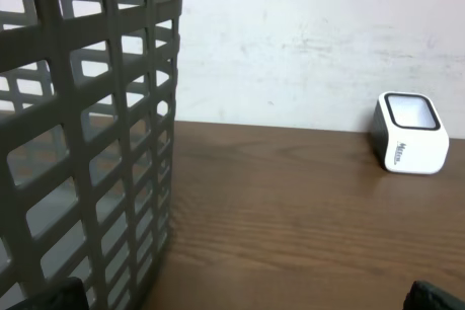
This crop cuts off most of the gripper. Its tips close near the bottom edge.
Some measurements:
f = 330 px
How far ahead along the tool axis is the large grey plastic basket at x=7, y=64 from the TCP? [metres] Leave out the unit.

0.028

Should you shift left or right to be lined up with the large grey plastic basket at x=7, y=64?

left

